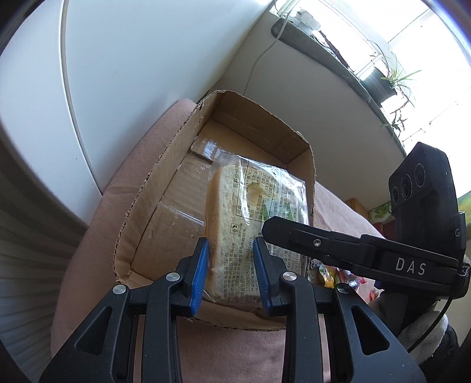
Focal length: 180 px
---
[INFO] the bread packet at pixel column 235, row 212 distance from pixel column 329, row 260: 0.068m
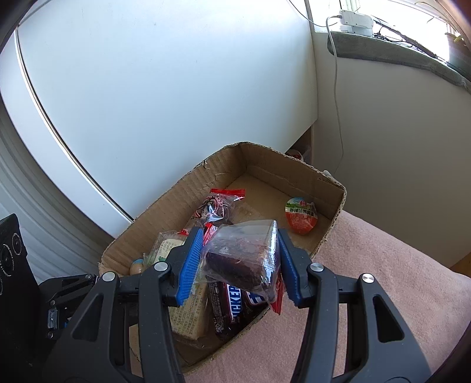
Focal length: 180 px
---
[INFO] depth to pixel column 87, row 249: 0.300m
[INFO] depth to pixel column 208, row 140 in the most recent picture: 0.293m
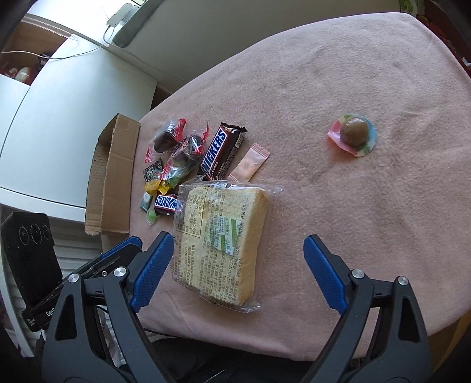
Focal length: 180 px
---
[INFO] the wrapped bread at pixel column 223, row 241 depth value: 0.143m
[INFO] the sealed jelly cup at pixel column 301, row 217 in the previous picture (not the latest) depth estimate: 0.189m
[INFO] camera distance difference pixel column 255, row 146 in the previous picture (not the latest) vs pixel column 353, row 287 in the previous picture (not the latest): 0.168m
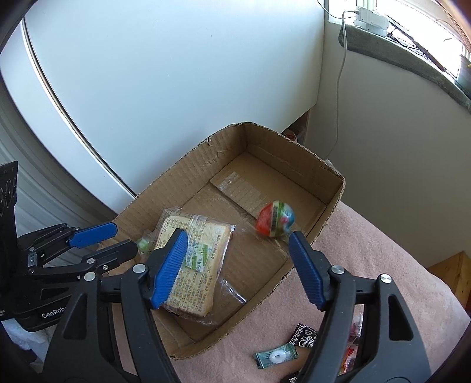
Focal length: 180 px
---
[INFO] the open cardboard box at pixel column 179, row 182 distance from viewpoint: 0.228m
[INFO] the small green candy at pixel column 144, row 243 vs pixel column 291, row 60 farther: pixel column 291, row 60
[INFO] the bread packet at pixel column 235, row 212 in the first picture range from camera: 0.122m
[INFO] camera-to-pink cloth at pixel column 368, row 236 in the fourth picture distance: 0.187m
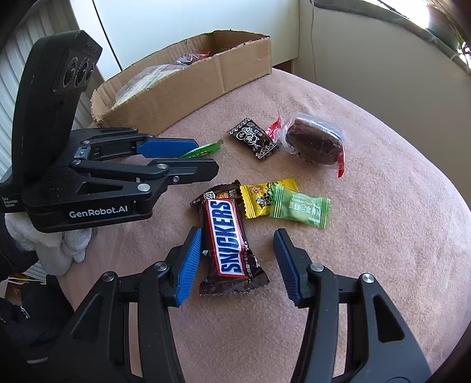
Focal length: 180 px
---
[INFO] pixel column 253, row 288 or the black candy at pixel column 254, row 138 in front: pixel column 253, row 288
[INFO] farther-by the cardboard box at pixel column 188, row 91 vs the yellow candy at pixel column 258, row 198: 0.050m
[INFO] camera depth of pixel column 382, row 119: 0.442m
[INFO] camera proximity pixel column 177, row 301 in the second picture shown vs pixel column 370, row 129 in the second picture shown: pixel column 177, row 301 in the second picture shown
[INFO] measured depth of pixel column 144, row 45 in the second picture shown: 0.151m
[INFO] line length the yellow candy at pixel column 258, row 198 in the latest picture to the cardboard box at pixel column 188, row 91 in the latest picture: 0.141m
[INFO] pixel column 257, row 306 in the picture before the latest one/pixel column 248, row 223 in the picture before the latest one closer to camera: pixel column 257, row 306 in the picture before the latest one
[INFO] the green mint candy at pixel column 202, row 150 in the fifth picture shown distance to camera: 0.160m
